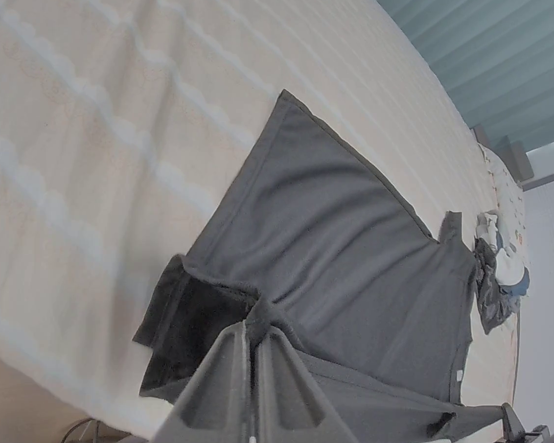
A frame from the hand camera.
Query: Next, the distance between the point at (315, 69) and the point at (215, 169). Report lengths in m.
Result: 0.248 meters
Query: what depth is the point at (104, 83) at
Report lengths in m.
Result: 0.149 meters
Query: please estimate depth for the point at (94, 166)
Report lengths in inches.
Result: 5.5 inches
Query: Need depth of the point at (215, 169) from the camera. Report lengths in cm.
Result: 20.1 centimeters
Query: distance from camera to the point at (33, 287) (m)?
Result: 0.105 meters
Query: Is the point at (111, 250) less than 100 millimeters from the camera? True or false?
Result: false
